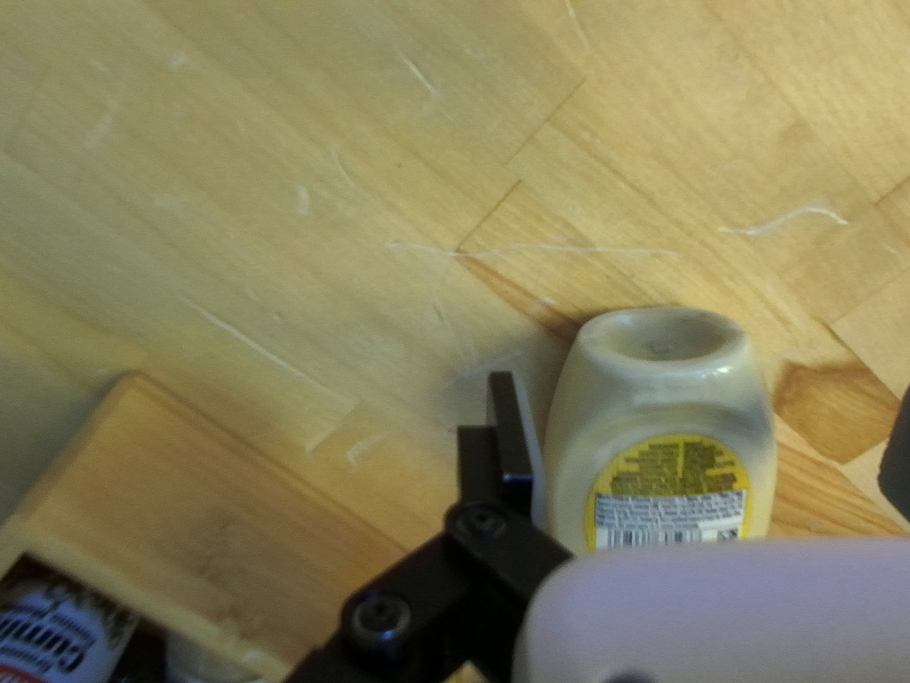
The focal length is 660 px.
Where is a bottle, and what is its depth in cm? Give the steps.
Pixel: (659, 449)
Edge pixels: (546, 437), (771, 416)
Span in the image = √((771 − 546)² + (437 − 416)²) = 226 px
True span ≈ 5.8 cm
Distance from the camera = focal length × true span / span in the image = 660 × 5.8 / 226 = 16.9 cm
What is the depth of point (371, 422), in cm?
21.7
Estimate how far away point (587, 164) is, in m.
0.171
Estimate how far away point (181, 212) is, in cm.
18.1
